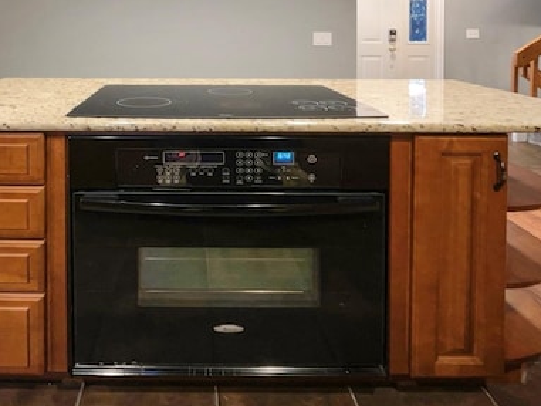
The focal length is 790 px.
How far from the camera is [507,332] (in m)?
2.30

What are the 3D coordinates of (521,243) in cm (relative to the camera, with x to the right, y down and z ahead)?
(76, 12, 249)

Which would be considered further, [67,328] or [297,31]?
[297,31]

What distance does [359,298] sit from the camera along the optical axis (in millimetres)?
2133

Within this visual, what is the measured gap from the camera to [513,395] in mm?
2235

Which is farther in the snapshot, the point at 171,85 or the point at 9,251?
the point at 171,85

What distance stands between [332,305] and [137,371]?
558 mm

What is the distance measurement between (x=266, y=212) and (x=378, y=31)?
7.06m

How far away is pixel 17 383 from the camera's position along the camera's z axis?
2.18 metres

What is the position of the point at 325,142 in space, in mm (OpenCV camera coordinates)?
(140, -154, 2045)

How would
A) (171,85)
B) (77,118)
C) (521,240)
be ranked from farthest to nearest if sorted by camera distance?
(171,85), (521,240), (77,118)

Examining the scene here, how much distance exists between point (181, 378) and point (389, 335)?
57 cm

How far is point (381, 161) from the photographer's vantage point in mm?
2075

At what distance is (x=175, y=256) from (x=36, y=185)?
1.34 ft

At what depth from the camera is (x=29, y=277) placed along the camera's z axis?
205 cm

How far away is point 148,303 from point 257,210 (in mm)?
388

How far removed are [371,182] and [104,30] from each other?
4.05 meters

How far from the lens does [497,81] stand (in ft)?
29.2

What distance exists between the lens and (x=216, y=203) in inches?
80.1

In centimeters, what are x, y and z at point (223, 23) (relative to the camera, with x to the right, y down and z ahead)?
(-34, -130, 573)

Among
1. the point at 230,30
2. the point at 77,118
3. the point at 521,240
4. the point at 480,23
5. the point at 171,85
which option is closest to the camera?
the point at 77,118

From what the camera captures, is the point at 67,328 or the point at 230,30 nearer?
the point at 67,328

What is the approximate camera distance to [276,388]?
222 cm
